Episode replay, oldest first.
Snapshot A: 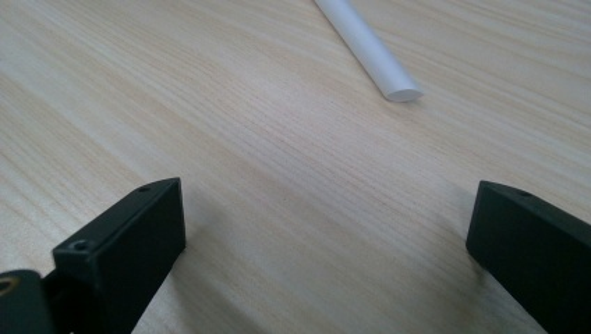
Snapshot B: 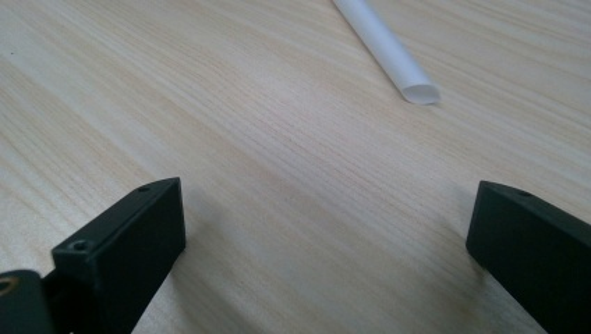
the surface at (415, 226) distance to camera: 4in
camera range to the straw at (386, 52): 5in
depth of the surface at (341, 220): 4in
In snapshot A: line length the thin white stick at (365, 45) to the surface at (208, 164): 3in
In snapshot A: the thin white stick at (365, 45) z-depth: 5in
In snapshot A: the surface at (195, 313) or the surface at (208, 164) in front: the surface at (195, 313)
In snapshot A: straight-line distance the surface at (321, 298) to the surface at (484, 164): 3in
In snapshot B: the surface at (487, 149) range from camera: 5in
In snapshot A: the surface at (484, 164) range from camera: 4in
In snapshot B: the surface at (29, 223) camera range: 4in
